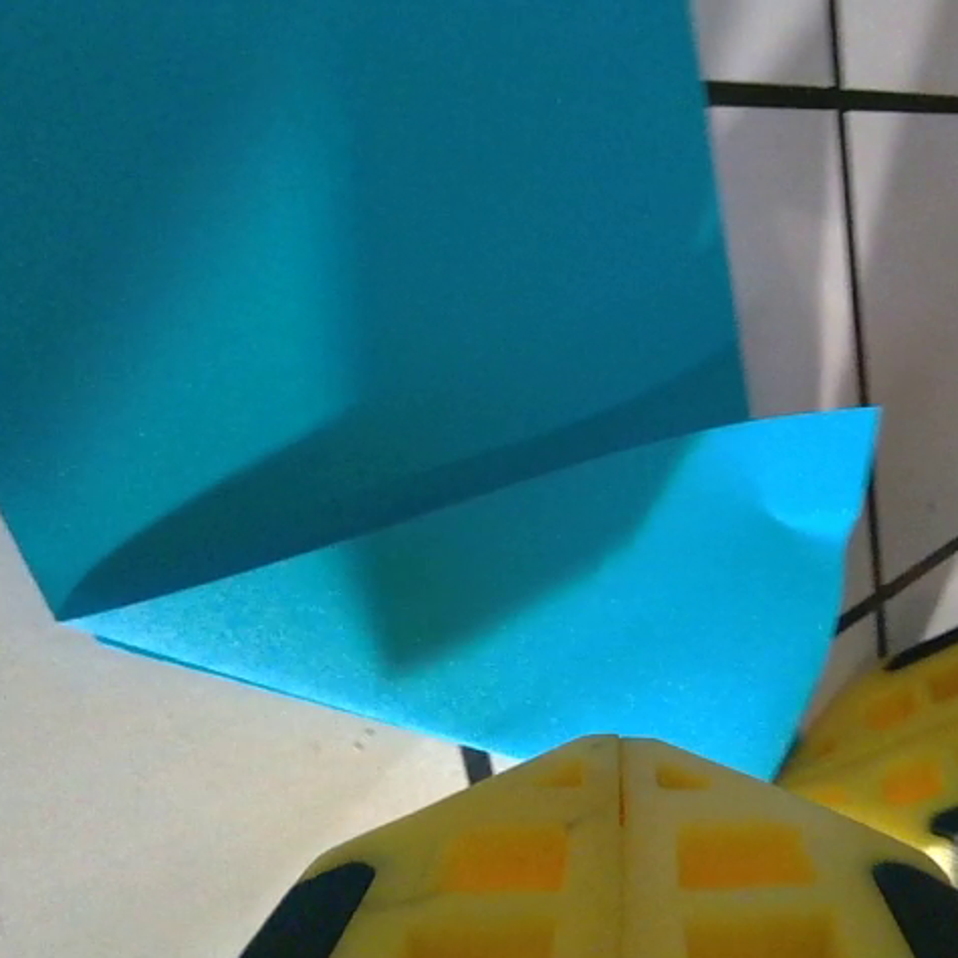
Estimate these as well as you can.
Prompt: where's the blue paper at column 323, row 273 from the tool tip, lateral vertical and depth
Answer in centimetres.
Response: left 3, then up 5, then forward 2

